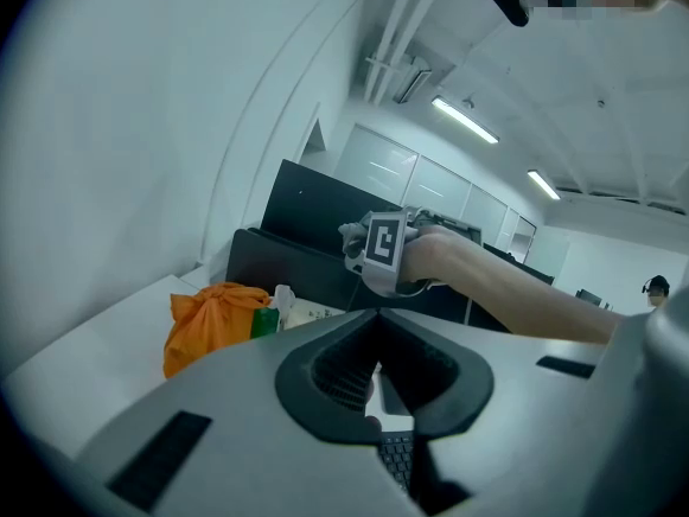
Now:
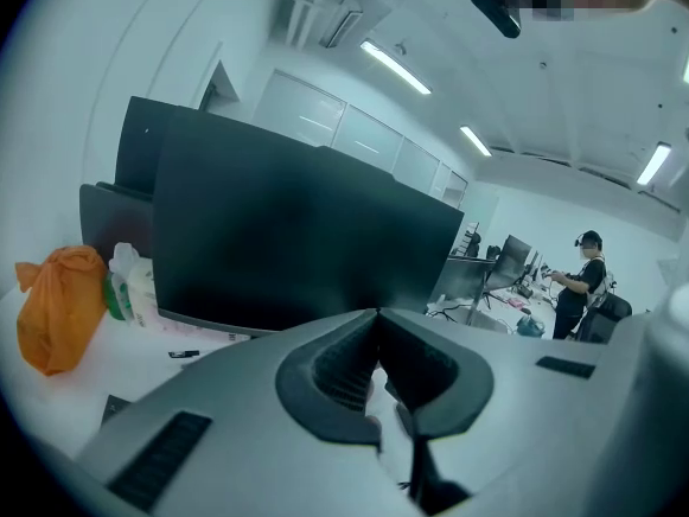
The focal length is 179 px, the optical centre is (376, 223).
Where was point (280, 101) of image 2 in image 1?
[361, 152]
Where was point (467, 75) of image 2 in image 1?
[531, 120]
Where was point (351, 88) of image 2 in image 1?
[423, 140]
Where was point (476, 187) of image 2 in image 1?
[545, 233]
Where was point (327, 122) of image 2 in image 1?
[402, 172]
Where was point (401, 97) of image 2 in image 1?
[468, 146]
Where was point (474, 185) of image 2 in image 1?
[543, 230]
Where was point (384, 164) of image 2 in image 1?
[453, 210]
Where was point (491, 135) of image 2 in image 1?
[558, 177]
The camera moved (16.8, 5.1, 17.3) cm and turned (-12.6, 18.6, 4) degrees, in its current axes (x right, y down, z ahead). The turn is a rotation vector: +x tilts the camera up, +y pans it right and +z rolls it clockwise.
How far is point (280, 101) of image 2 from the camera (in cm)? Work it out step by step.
Same point in image 1: (361, 152)
Lens distortion: too large to triangulate
Estimated depth ≈ 202.6 cm
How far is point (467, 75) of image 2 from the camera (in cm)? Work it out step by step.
Same point in image 1: (531, 120)
Lens distortion: too large to triangulate
Estimated depth ≈ 219.5 cm
